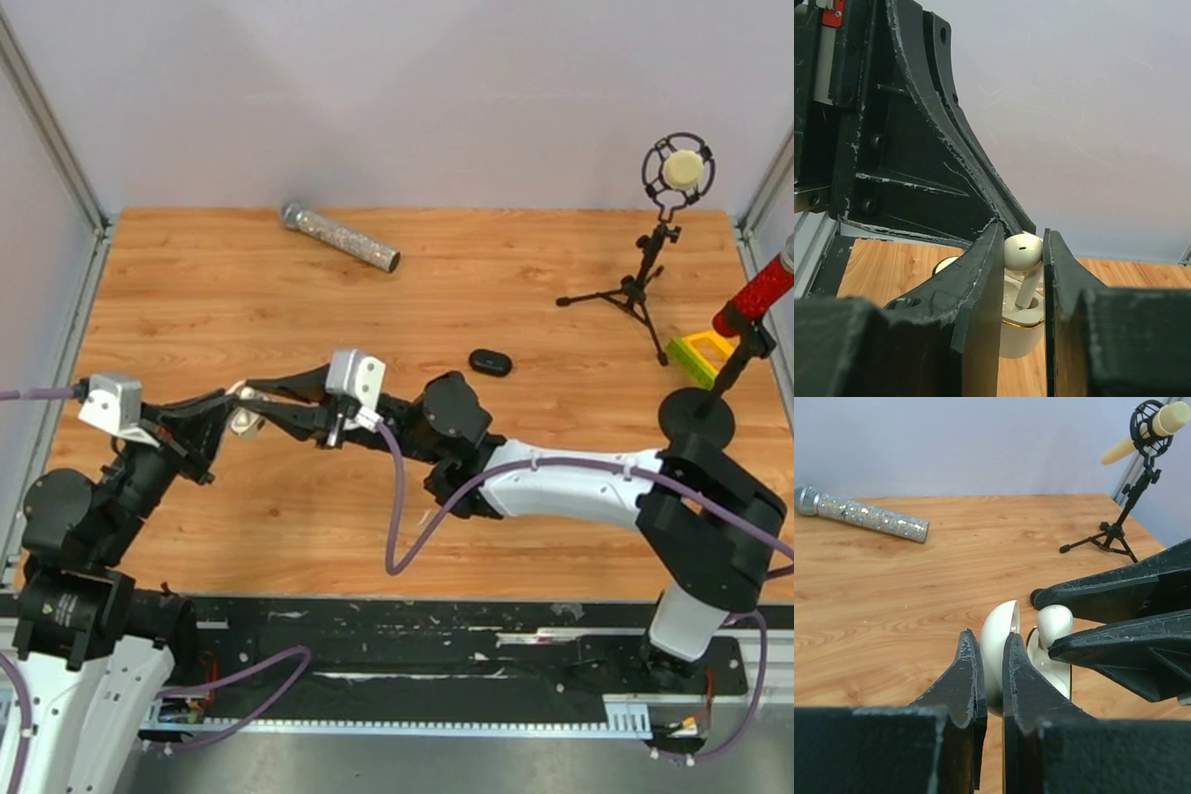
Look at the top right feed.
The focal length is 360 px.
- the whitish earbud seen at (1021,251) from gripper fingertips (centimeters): 1.2
